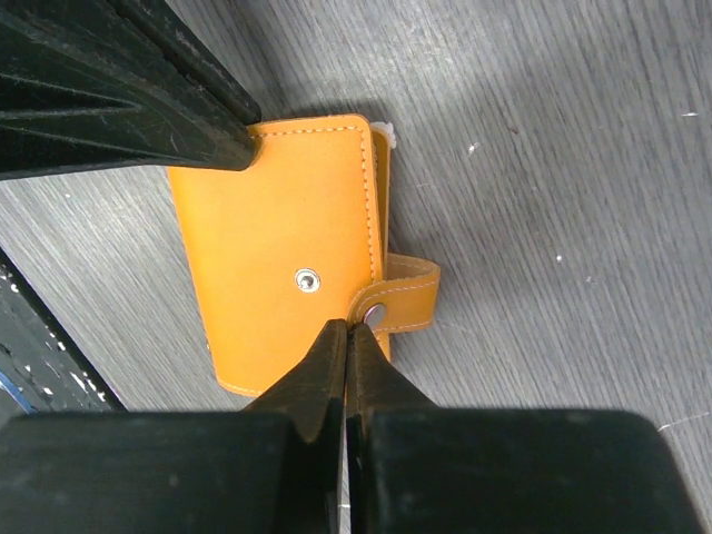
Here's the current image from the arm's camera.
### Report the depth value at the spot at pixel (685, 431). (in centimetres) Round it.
Estimated at 17 centimetres.

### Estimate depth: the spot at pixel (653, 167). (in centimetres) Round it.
Somewhere near 13 centimetres.

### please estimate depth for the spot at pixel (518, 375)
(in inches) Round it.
Depth: 7 inches.

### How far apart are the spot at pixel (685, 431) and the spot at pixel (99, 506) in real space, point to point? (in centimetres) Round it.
Close to 19 centimetres.

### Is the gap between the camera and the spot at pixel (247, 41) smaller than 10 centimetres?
No

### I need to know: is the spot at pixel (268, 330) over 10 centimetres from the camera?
Yes

